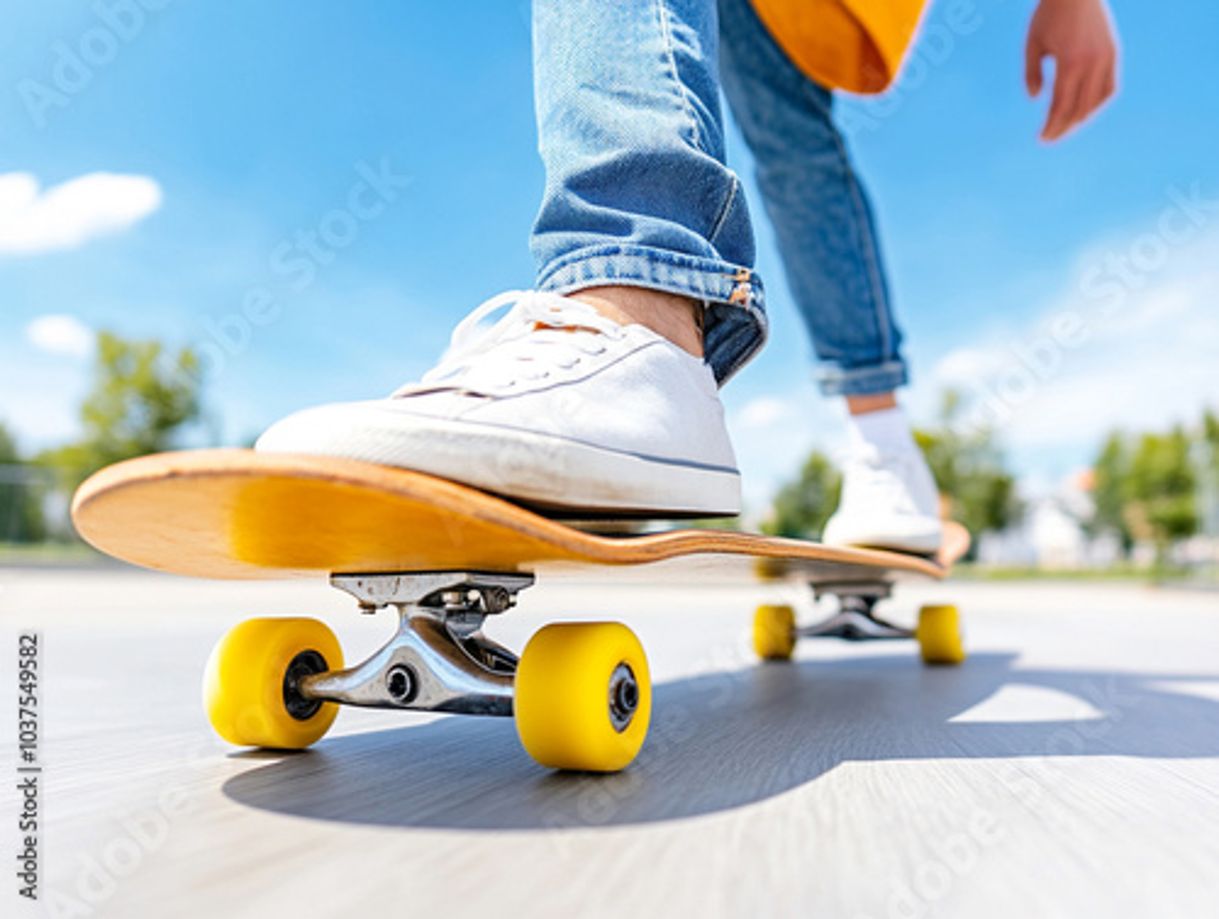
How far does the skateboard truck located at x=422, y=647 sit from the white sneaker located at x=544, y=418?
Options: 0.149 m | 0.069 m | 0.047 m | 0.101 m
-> 0.149 m
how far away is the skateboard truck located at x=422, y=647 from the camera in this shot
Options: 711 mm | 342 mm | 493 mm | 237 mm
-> 711 mm
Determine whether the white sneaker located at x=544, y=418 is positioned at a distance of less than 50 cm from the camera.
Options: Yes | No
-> No
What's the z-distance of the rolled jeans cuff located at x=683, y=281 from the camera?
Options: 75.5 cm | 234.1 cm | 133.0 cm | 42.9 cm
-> 75.5 cm
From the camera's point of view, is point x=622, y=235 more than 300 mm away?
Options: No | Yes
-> Yes
